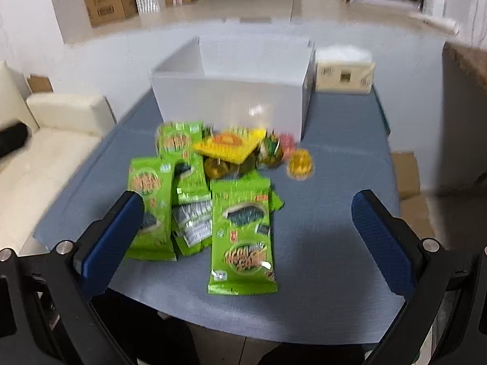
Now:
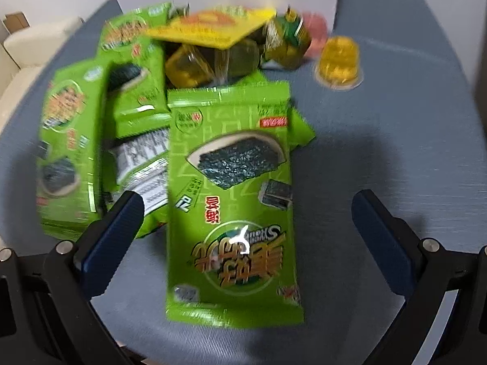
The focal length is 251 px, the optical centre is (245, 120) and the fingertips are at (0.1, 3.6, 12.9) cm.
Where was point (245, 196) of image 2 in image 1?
[249, 230]
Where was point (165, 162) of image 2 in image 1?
[208, 216]
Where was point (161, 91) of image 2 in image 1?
[204, 180]
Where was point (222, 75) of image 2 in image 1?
[235, 172]
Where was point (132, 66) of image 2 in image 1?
[184, 164]
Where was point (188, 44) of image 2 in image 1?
[218, 157]
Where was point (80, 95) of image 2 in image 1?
[157, 179]
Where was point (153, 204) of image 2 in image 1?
[203, 236]
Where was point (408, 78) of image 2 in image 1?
[345, 169]
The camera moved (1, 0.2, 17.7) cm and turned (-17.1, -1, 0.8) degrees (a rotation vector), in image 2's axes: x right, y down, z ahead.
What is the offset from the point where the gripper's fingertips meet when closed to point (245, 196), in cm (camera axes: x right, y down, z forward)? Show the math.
Same point in image 1: (249, 230)
Lens distortion: too large to triangulate
Estimated depth ≈ 13.1 cm
Right of the camera = (x - centre x) × depth / focal length = (245 - 245) × 13.1 / 251 = 0.0 cm
Down from the camera = (y - centre y) × depth / focal length = (196 - 120) × 13.1 / 251 = 4.0 cm
Offset = (right, down, depth) - fingertips = (0.0, 4.0, 13.1) - (0.1, 3.6, 12.9) = (-0.1, 0.4, 0.2) cm
If I closed now, would that point be between the fingertips? yes
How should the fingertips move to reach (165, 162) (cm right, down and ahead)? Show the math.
Same point in image 1: (208, 216)
Lens distortion: small
Corrected for the turn = (208, 216) rotated by (17.1, 1, -0.8) degrees = (215, 137)
Disparity in x = 215 - 165 = 50 px
Pixels from centre = 215 - 245 = -30 px
Depth = (focal length × move right - pixels from centre × move ahead) / disparity = (251 × 1 - (-30) × 17.7) / 50 = (251 - (-531)) / 50 = 782 / 50 = 15.6 cm
Right of the camera ≈ -5.2 cm
Down from the camera ≈ 2.7 cm
Offset = (right, down, depth) - fingertips = (-5.2, 2.7, 15.6) - (0.1, 3.6, 12.9) = (-5.3, -0.9, 2.7) cm
If I closed now, would that point be between the fingertips? no
